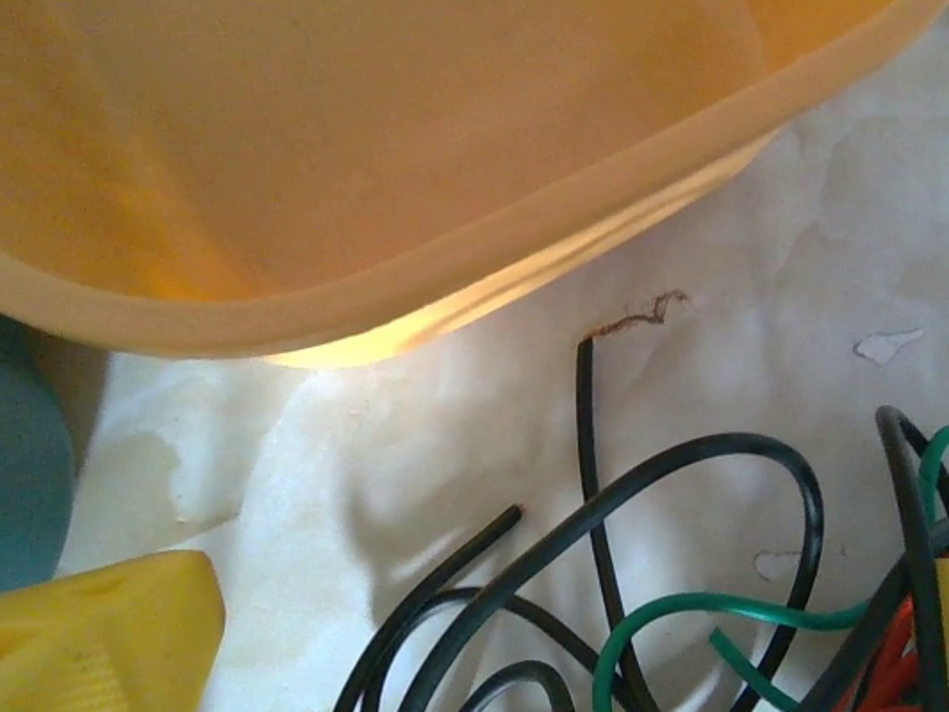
How far should I advance the hand so its fingertips are level with the yellow tub at pixel (298, 125)? I need it in centimeters.
=> ~8.5 centimeters.
In the end effector frame, what up/down move lines me up with the yellow tub at pixel (298, 125)? I need it in centimeters.
=> 4.7 centimeters up.
does the tool need to go right to center on the yellow tub at pixel (298, 125)
=> No.
